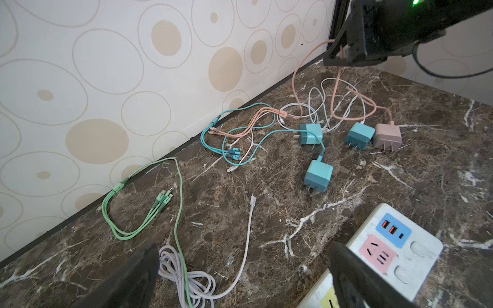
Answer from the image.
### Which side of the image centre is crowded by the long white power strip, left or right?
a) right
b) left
a

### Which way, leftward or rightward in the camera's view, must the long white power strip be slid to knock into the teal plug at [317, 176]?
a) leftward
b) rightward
a

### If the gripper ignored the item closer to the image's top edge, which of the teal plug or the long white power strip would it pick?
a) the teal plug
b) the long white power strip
b

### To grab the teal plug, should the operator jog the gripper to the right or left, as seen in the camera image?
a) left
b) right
b

